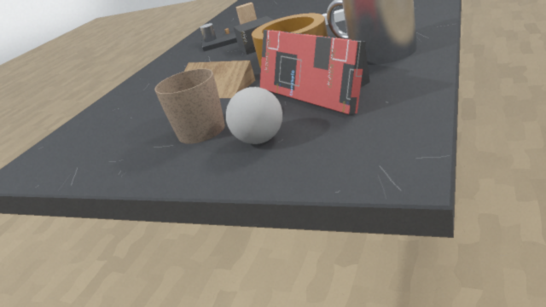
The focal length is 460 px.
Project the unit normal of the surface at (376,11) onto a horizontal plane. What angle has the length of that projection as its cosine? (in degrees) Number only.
0

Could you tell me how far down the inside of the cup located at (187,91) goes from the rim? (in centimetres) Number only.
5.7

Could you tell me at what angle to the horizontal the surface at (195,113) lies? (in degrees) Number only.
85

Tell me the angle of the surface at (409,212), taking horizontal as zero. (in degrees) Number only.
89

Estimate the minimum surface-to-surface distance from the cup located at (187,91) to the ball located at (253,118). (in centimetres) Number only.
2.9

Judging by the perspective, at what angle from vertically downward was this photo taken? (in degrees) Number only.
61

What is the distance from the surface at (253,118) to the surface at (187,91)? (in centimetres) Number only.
8.4

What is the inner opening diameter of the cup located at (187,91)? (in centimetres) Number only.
6.3

